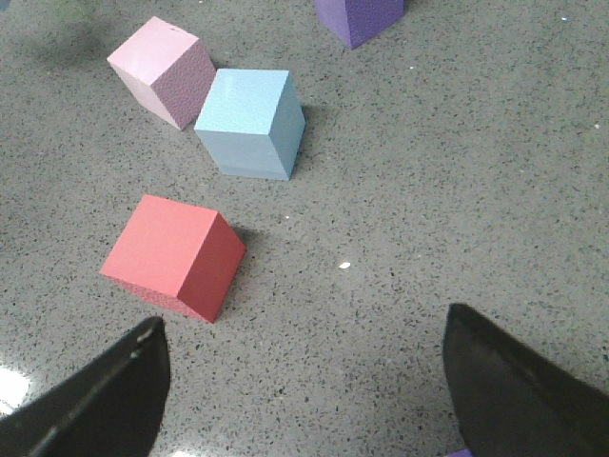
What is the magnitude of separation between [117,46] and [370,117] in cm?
30.0

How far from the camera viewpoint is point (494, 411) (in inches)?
3.58

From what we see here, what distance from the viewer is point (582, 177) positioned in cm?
33.1

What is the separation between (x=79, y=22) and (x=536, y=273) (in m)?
0.542

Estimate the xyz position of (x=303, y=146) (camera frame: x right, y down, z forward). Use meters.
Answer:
(0.001, -0.060, 0.394)

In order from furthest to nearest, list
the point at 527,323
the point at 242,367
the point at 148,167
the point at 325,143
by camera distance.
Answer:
the point at 148,167 → the point at 325,143 → the point at 242,367 → the point at 527,323

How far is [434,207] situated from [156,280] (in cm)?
20.0

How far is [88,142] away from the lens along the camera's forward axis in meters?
0.451

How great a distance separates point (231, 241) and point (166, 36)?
0.197 metres

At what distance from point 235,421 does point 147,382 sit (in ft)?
0.733

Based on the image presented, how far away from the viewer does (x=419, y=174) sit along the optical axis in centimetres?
35.9

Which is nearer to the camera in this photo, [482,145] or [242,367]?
[242,367]

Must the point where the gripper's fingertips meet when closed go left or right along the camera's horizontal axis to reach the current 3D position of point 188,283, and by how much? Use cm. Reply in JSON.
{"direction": "left", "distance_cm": 7.4}

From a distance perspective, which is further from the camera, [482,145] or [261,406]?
[482,145]

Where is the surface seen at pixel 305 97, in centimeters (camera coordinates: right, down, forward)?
(0.4, -10.7, 42.0)

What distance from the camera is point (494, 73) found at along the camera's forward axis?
39.0 centimetres

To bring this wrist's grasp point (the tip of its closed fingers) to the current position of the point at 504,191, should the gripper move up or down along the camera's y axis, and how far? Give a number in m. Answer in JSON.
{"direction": "up", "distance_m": 0.050}

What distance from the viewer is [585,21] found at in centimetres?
39.6

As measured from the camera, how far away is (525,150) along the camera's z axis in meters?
0.350

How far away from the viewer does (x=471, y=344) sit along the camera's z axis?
0.324 feet

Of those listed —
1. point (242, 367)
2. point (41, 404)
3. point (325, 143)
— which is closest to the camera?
point (41, 404)

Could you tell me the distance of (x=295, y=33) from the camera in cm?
46.2

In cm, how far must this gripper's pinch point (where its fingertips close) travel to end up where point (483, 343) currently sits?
4.1

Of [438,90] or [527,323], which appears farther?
[438,90]

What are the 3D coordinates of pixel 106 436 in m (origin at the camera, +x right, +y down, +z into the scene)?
(-0.034, 0.038, 0.082)

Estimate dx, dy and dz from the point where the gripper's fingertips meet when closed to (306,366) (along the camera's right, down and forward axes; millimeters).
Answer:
(0, 66, 192)

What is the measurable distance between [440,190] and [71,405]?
310 mm
